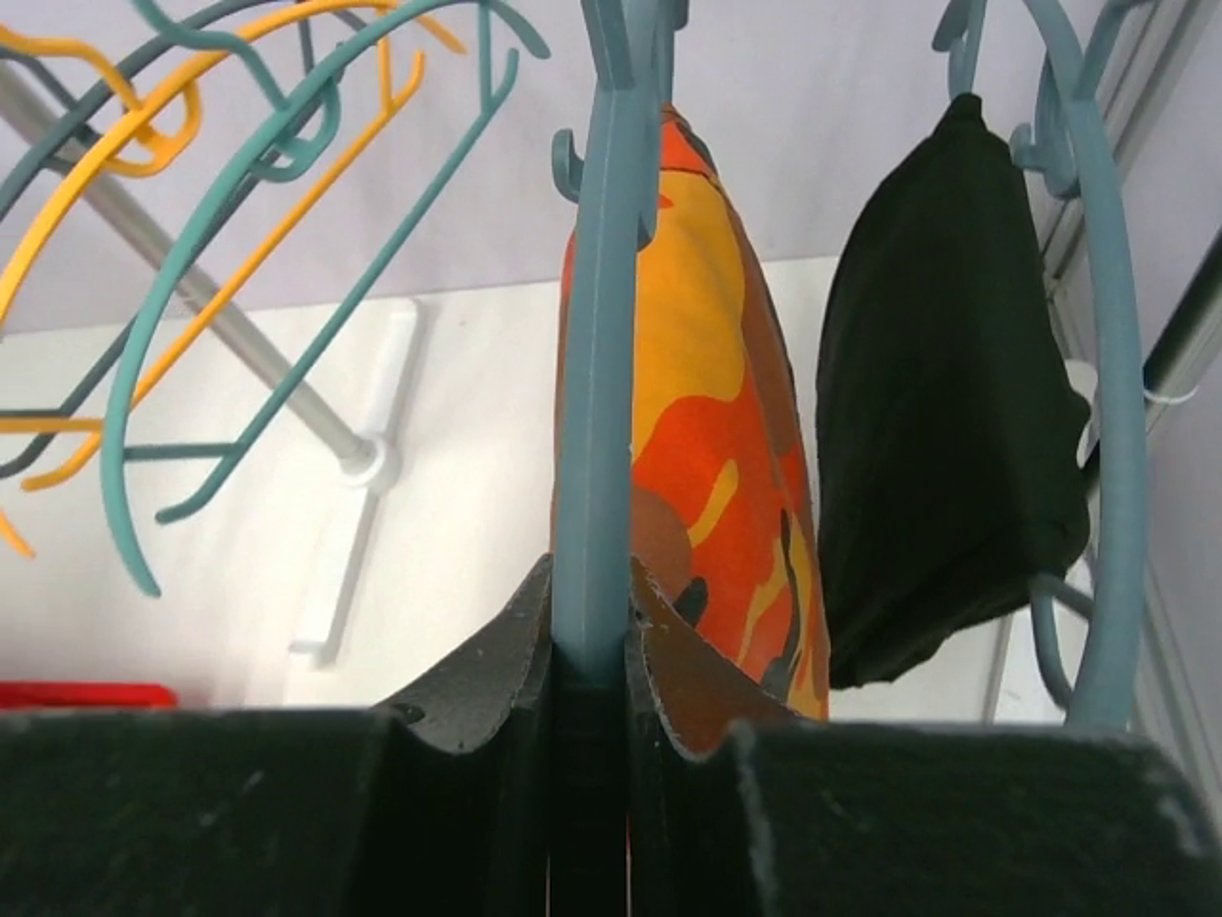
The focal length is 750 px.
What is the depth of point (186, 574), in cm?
67.5
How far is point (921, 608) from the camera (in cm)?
33.1
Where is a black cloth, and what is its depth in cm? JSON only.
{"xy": [948, 415], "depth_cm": 30.8}
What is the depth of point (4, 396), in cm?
83.1
